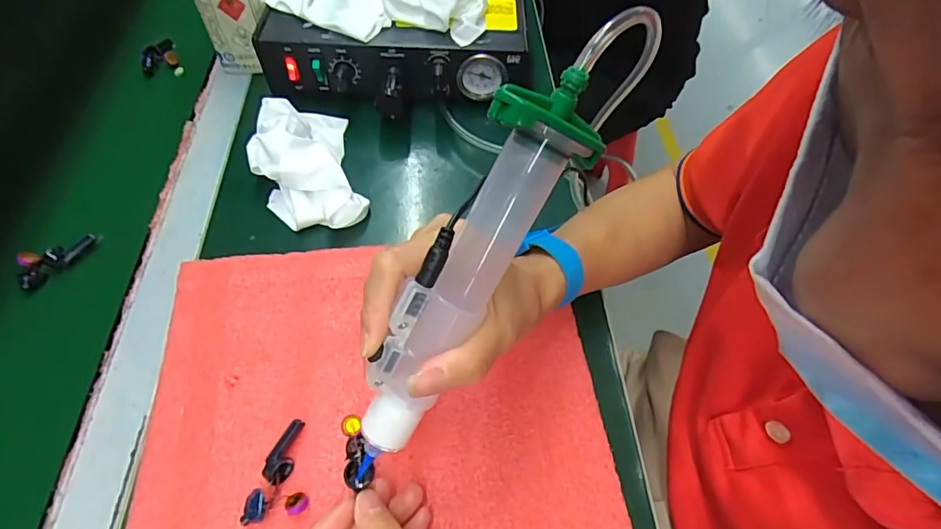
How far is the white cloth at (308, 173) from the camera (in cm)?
40.0
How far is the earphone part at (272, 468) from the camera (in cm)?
27.5
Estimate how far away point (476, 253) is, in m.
0.19
